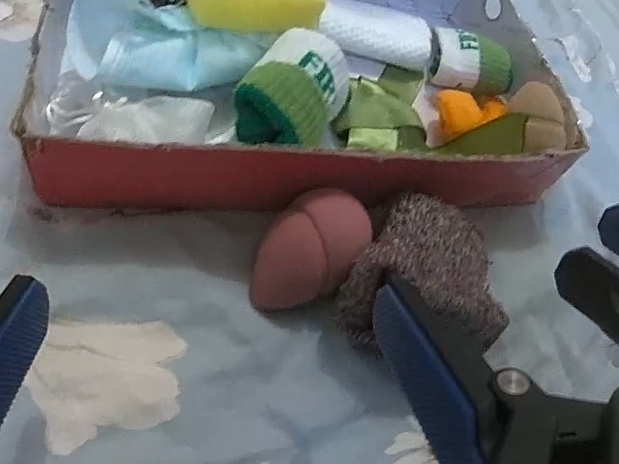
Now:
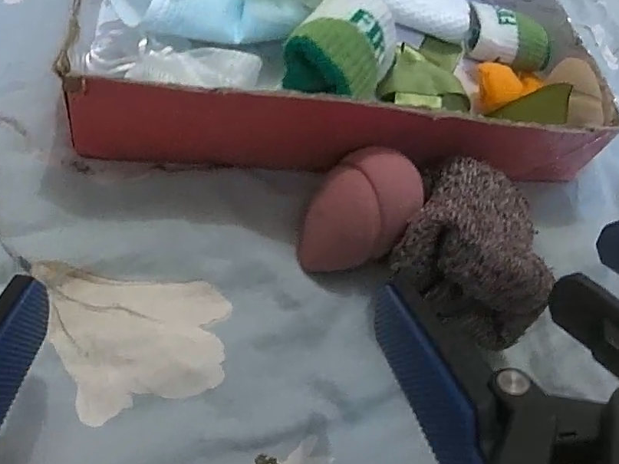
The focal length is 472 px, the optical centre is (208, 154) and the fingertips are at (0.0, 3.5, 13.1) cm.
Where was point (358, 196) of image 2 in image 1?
[304, 240]
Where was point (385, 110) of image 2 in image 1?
[329, 157]
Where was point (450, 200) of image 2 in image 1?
[397, 239]
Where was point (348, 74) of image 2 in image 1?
[295, 120]
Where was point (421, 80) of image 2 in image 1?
[377, 114]
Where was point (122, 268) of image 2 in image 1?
[83, 311]
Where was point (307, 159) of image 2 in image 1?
[258, 202]
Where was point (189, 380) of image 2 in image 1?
[147, 413]
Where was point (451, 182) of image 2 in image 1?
[399, 220]
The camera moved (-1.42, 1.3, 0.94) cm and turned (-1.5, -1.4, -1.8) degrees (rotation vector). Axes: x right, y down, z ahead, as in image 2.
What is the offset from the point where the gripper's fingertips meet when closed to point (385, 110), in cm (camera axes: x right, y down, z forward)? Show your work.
Match in image 1: (329, 157)
Lens distortion: too large to triangulate
Depth ≈ 15.5 cm
Right of the camera ≈ 6.2 cm
Down from the camera ≈ -1.5 cm
Offset = (right, down, depth) - fingertips = (6.2, -1.5, 15.5) - (0.0, 3.5, 13.1) = (6.2, -5.0, 2.4) cm
Would the fingertips close on that exact spot? no
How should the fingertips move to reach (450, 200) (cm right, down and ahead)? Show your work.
Match in image 1: (397, 239)
Lens distortion: too large to triangulate
Depth ≈ 15.3 cm
Right of the camera ≈ 8.7 cm
Down from the camera ≈ 1.6 cm
Offset = (right, down, depth) - fingertips = (8.7, 1.6, 15.3) - (0.0, 3.5, 13.1) = (8.7, -1.9, 2.2) cm
Would the fingertips close on that exact spot? no
